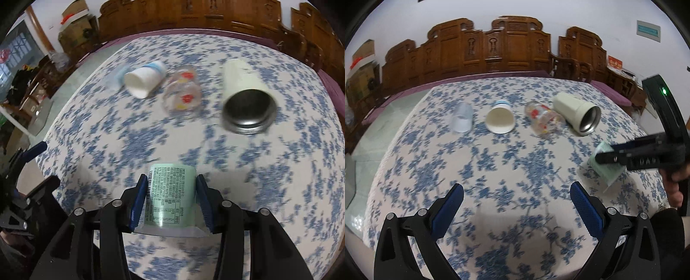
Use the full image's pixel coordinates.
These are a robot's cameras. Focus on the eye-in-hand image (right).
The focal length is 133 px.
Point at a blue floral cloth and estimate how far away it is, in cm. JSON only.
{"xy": [496, 172], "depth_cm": 24.3}
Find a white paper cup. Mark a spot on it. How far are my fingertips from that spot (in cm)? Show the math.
Where the fingertips would meet: at (517, 180), depth ~ 13.1 cm
White paper cup: at (500, 117), depth ~ 29.9 cm
Forward = object depth - fingertip depth = 29.9 - 13.1 = 16.8 cm
Right of the fingertips ~ -3.9 cm
Down from the fingertips ~ -10.1 cm
Straight-line distance = sqrt(forward**2 + right**2 + down**2) = sqrt(16.8**2 + (-3.9)**2 + (-10.1)**2) = 20.0 cm
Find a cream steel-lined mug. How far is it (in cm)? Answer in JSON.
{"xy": [579, 113], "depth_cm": 28.7}
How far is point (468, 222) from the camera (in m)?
0.172
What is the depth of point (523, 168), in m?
0.251
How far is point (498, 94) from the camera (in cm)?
49.0
